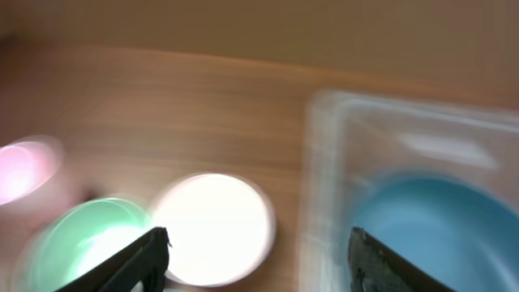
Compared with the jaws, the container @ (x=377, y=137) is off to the right.
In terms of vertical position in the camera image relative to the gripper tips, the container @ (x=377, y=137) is further up.
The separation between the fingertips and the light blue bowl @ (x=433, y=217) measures 28.8 centimetres.
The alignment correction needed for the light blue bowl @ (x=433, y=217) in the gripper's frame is 19.8 centimetres right and 13.2 centimetres down.
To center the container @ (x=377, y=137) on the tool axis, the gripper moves 13.3 centimetres right and 4.9 centimetres down.
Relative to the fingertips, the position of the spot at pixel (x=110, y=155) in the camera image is higher.
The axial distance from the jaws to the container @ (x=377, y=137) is 20.1 centimetres.
